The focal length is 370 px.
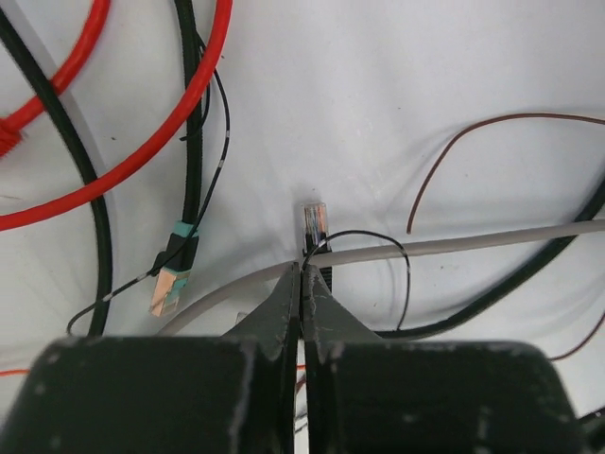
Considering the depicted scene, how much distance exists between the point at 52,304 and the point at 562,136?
0.835ft

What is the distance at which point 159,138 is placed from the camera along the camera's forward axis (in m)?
0.142

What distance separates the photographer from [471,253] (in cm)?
18.8

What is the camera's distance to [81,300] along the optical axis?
0.167 meters

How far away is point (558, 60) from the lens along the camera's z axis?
0.171 m

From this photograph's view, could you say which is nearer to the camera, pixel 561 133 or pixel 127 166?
pixel 127 166

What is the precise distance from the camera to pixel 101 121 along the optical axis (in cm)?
15.1

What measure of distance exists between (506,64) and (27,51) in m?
0.198

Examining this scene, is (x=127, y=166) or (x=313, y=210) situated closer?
(x=127, y=166)

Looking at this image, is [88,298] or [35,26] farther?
[88,298]

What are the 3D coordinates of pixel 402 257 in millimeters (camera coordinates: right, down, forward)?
(48, 14, 184)

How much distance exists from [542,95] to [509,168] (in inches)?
1.45

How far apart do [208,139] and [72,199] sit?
0.189ft

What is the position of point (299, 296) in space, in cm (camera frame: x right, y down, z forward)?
(-0.2, 2.0, 10.9)

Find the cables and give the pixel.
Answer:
(473, 241)

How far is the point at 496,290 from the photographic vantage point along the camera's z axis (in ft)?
0.632

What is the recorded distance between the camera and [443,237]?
185mm

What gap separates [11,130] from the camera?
0.143m
